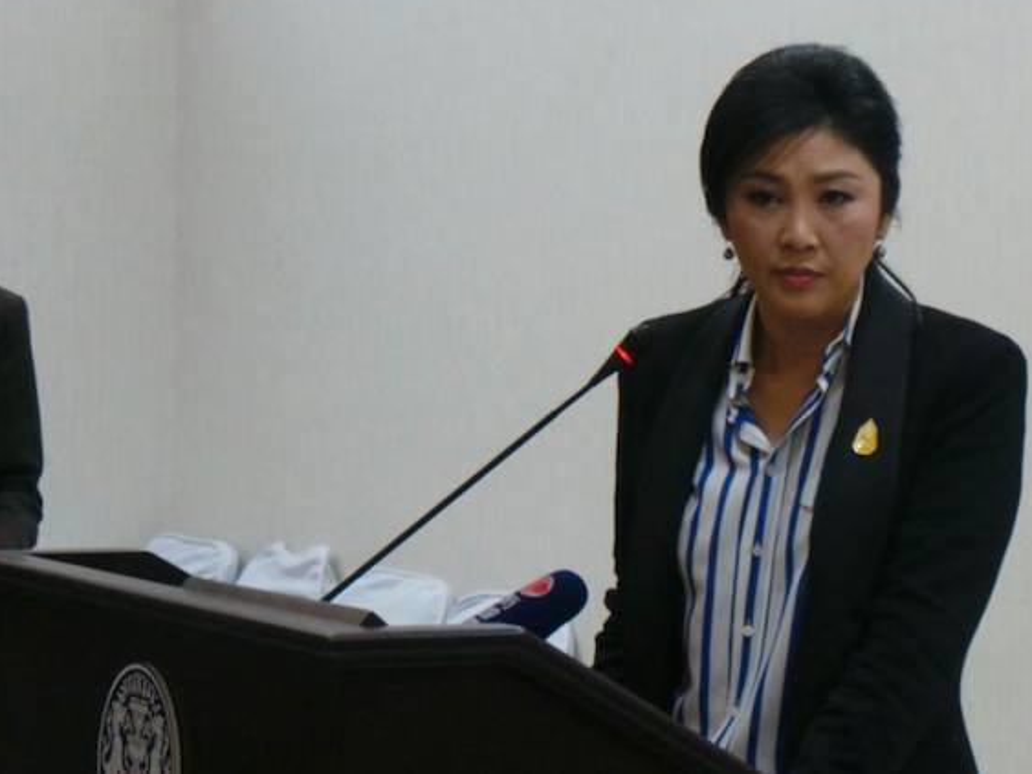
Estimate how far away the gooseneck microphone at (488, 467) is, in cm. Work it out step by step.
Edge pixels: (332, 601), (627, 351)
Physical size across the view ≈ 34.0 cm
Size in pixels = √((627 - 332)² + (601 - 351)²) = 387 px
Focal length ≈ 5620 px
Depth = focal length · physical size / size in pixels = 5620 · 34.0 / 387 = 493.7 cm
